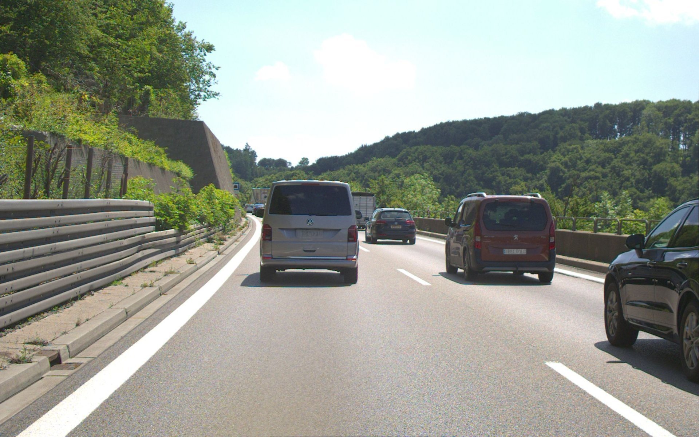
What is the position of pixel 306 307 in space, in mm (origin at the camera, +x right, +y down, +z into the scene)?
(-588, 1334, 17996)

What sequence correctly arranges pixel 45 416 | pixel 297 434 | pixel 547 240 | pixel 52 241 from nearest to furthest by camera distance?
pixel 297 434 < pixel 45 416 < pixel 52 241 < pixel 547 240

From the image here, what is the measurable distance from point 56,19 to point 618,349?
54686 millimetres

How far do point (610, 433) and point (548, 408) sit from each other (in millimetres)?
1017

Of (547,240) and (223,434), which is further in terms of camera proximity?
(547,240)

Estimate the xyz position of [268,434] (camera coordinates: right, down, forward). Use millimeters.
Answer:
(-509, 1417, 8064)

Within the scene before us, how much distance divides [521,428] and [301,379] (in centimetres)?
258

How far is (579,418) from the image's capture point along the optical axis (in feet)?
29.0

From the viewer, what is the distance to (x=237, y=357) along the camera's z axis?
1223 cm

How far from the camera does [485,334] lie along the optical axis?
14724 millimetres

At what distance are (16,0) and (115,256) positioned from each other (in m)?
45.0

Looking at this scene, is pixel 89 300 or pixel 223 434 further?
pixel 89 300

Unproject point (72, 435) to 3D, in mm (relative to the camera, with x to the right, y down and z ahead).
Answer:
(-1782, 1432, 8112)

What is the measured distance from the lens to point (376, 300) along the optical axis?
19364 millimetres

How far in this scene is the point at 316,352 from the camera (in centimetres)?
1278

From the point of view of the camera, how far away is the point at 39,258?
13.5 meters

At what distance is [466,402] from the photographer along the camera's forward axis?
9577mm

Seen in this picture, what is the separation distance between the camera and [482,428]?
334 inches

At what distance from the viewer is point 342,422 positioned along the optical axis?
8661mm

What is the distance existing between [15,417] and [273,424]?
6.02ft

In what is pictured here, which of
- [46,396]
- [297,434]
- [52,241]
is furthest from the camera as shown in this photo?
[52,241]

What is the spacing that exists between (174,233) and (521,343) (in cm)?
1554

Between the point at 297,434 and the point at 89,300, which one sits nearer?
the point at 297,434
